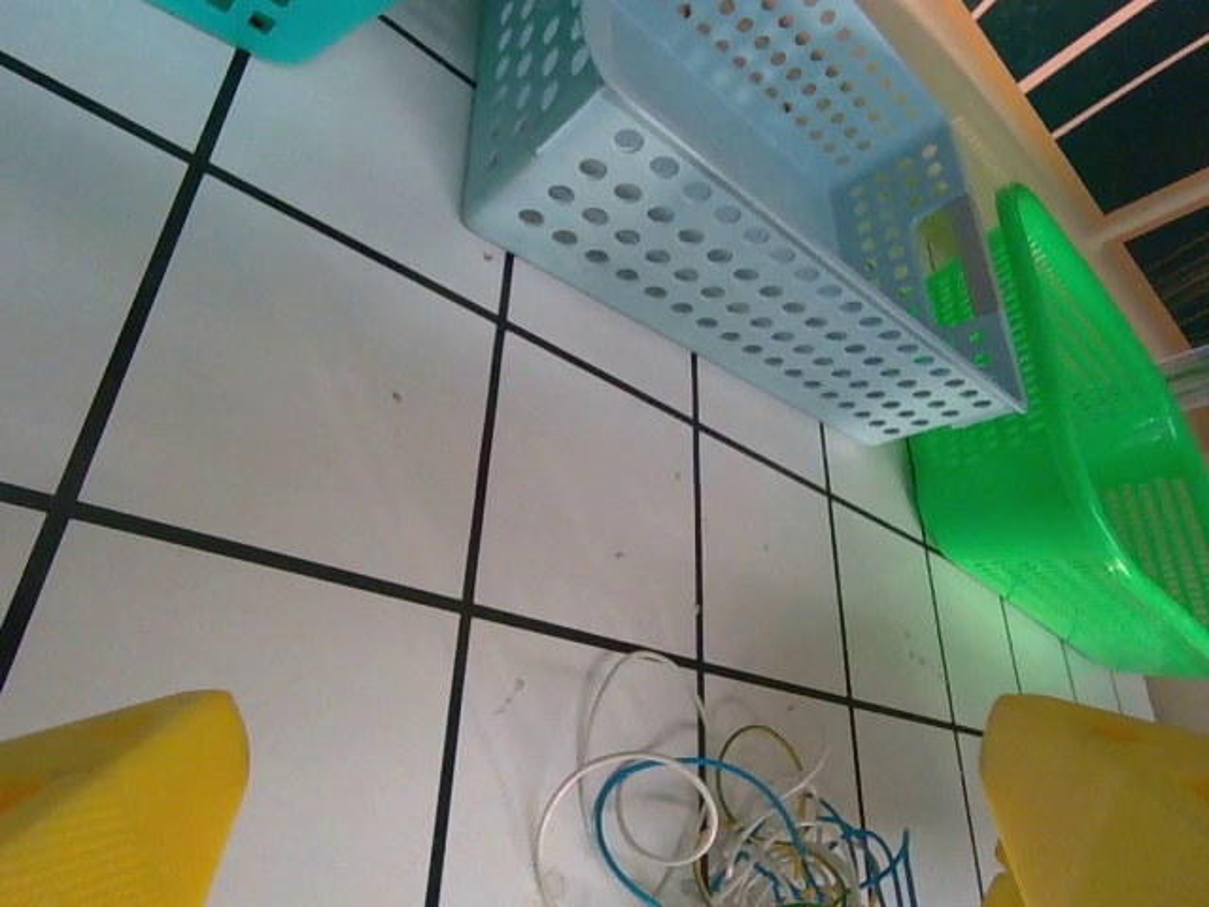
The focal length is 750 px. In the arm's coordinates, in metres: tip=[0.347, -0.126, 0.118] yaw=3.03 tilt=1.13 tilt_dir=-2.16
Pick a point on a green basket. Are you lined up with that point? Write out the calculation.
Green basket: pixel (1072, 501)
Spot straight below the gripper: (271, 775)
Error right in the image ≈ 0.308 m
Error up in the image ≈ 0.126 m
Image right, in the arm's axes = (cos(yaw), sin(yaw)) = (cos(3.03), sin(3.03)) = (-0.994, 0.111)
Image up, in the arm's axes = (-sin(yaw), cos(yaw)) = (-0.111, -0.994)
Move = error right × image right + error up × image up = 0.308 × (-0.994, 0.111) + 0.126 × (-0.111, -0.994) = (-0.320, -0.091) m
Goal = tip + move = (0.347, -0.126) + (-0.320, -0.091) = (0.027, -0.217) m
Distance to move = √((-0.320)² + (-0.091)²) = 0.333 m
Lined up (within 0.02 m)? 0.333 ≥ 0.02, so no
